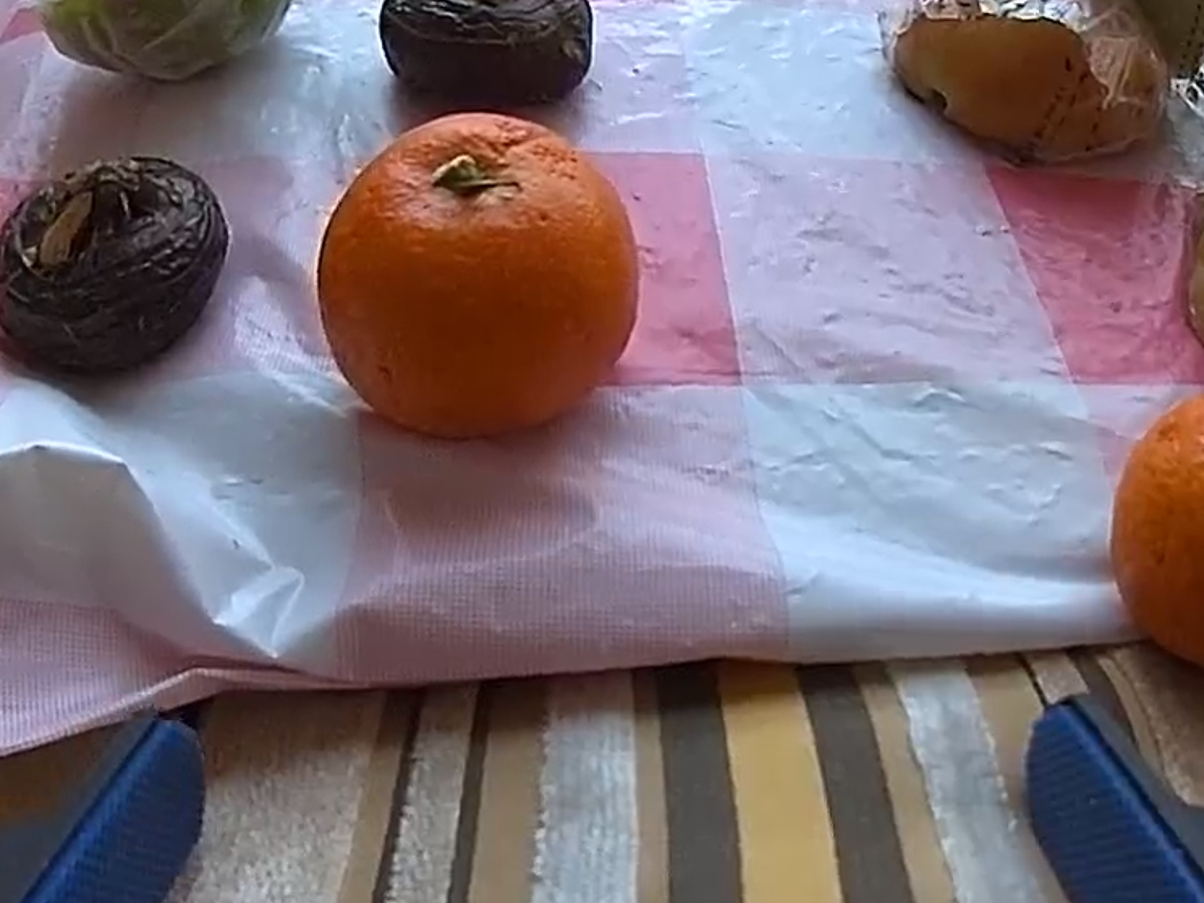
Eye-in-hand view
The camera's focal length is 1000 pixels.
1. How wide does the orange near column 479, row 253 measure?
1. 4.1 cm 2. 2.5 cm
1. 4.1 cm
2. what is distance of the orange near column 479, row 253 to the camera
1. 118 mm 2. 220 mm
1. 118 mm
